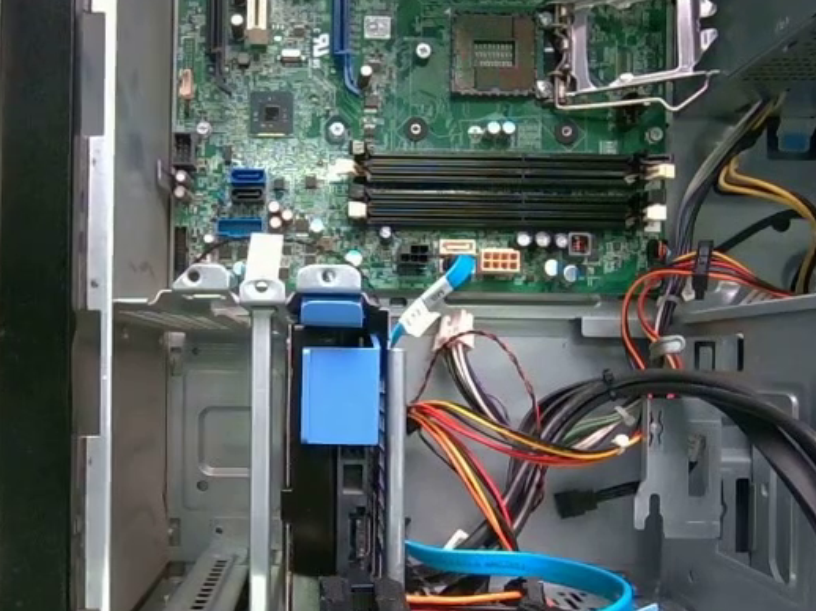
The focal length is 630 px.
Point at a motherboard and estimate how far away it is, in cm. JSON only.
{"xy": [374, 120], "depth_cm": 30.6}
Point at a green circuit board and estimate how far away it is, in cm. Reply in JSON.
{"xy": [257, 111], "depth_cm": 30.5}
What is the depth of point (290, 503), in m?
0.171
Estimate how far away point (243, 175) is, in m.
0.299
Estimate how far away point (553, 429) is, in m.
0.268
